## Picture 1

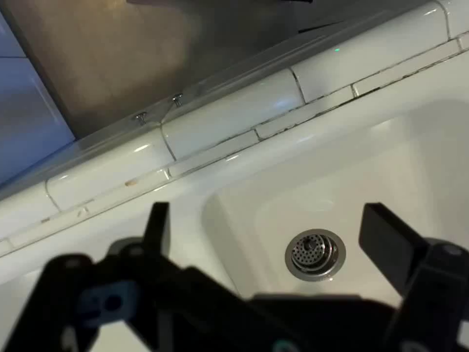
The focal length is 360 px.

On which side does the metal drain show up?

Right.

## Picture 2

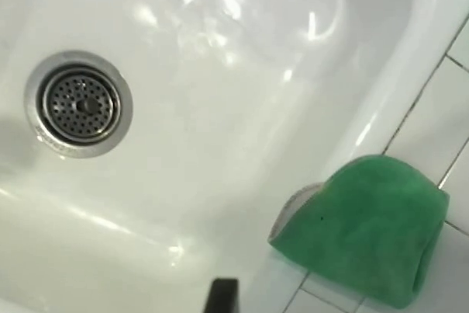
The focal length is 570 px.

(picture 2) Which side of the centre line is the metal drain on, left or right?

Left.

